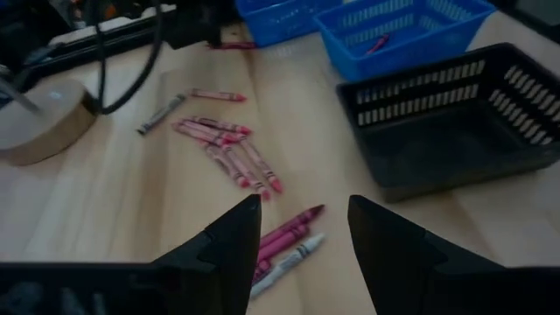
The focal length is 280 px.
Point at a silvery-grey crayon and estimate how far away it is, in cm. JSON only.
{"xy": [162, 113], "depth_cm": 36.9}
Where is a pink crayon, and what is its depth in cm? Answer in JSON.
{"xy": [214, 153], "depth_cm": 29.8}
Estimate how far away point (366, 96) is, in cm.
25.8
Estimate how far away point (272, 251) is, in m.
0.220
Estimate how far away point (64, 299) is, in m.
0.035
